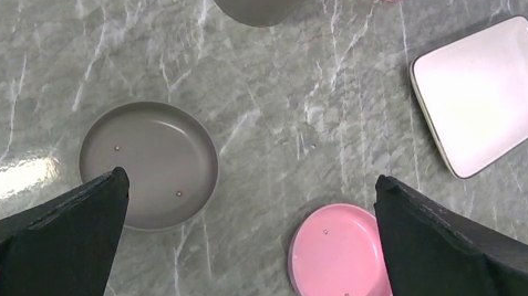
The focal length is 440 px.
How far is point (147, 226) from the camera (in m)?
0.360
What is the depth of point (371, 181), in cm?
47.6
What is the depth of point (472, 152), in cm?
52.1
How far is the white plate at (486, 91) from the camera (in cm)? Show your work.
Actual size ≈ 15.3 cm
Edges: (464, 38), (511, 149)
Size in the image = √((511 - 464)² + (149 - 38)²) = 121 px
Distance = focal length · actual size / size in the image = 440 · 15.3 / 121 = 55.6 cm
